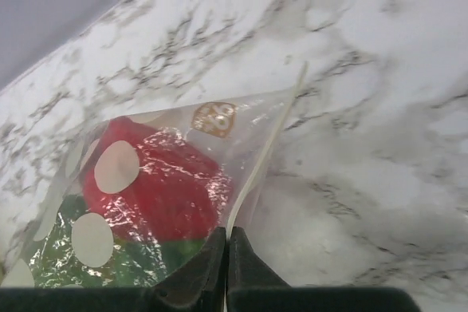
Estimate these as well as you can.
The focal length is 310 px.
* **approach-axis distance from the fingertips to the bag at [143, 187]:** 1.8 inches.
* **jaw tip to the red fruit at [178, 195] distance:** 2.1 inches.
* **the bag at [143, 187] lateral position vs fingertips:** 2.1 inches left.
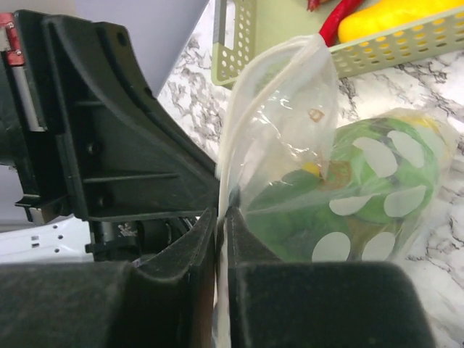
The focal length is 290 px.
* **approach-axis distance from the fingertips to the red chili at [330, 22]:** 11.1 inches.
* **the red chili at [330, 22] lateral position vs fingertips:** 5.0 inches right.
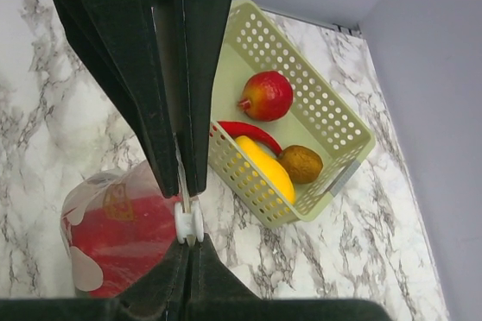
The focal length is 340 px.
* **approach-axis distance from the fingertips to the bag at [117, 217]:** 1.0 inches.
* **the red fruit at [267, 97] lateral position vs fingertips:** 3.6 inches right.
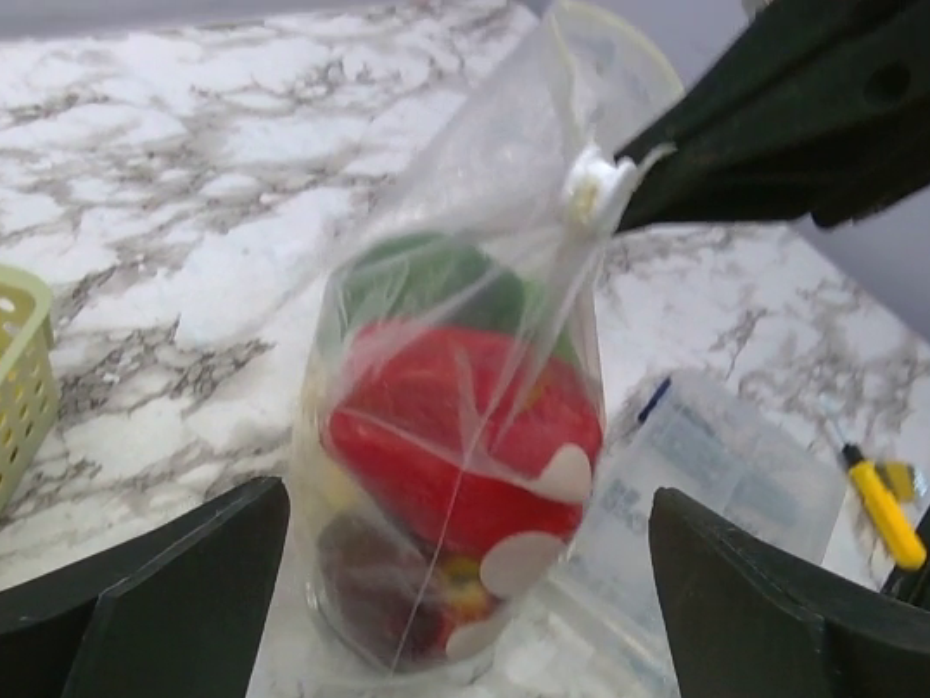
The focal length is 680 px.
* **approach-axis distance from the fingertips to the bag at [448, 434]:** 1.5 inches.
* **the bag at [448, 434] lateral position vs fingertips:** 0.2 inches left.
